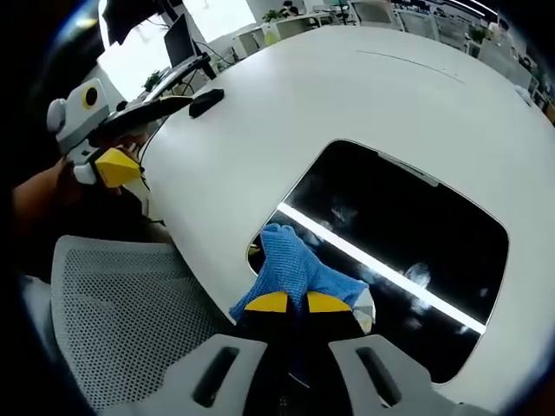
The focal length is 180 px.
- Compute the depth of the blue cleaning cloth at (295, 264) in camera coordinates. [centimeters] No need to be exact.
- About 10 centimeters.
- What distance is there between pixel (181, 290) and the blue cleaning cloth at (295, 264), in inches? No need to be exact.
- It's about 6 inches.
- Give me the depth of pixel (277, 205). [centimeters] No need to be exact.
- The depth is 18 centimeters.
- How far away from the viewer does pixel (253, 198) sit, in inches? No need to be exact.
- About 7 inches from the camera.
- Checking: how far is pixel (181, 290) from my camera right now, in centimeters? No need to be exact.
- Somewhere near 17 centimeters.
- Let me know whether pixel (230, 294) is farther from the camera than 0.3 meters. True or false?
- false
